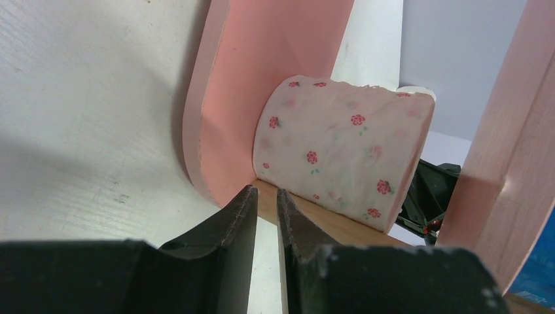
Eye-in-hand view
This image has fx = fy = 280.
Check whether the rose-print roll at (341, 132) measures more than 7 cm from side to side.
yes
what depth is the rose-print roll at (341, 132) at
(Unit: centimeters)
approximately 20.0 cm
